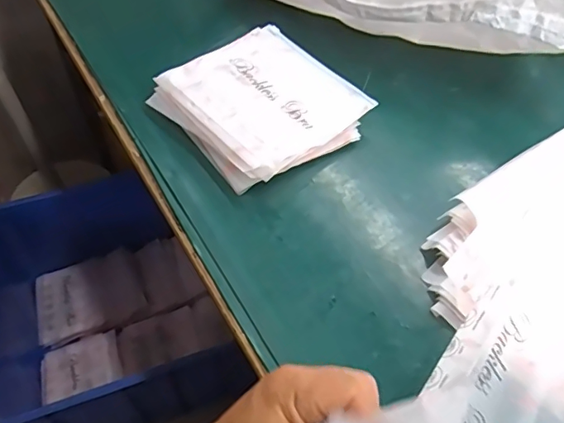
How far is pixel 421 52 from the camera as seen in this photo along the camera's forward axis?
666 millimetres

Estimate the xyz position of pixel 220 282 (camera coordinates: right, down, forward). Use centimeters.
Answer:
(-5.5, 6.3, 45.8)

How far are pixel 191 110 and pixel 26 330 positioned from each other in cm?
90.4

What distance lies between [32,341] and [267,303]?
0.97 metres

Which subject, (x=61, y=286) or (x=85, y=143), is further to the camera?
(x=85, y=143)

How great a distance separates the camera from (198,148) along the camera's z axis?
556 mm

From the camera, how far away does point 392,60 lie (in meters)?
0.67

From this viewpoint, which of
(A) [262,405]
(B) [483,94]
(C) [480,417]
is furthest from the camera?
(B) [483,94]

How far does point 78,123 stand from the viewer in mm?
1531

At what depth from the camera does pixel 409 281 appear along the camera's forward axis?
18.39 inches

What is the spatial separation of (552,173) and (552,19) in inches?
6.68

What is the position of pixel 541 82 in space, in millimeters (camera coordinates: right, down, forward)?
(338, -169, 667)

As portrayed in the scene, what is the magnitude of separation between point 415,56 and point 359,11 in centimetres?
10.2

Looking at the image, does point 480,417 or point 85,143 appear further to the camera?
point 85,143

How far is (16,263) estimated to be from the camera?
4.000ft

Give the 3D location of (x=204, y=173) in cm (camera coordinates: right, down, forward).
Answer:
(-8.1, -4.0, 53.8)

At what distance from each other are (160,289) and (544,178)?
102.2cm

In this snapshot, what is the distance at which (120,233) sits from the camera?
127.6cm

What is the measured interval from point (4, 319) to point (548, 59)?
116.3 centimetres

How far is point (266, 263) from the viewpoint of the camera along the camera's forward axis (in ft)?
1.54

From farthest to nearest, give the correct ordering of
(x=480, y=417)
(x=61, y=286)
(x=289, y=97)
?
(x=61, y=286) > (x=289, y=97) > (x=480, y=417)

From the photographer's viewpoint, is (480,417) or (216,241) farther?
(216,241)

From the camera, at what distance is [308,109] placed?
0.56 metres
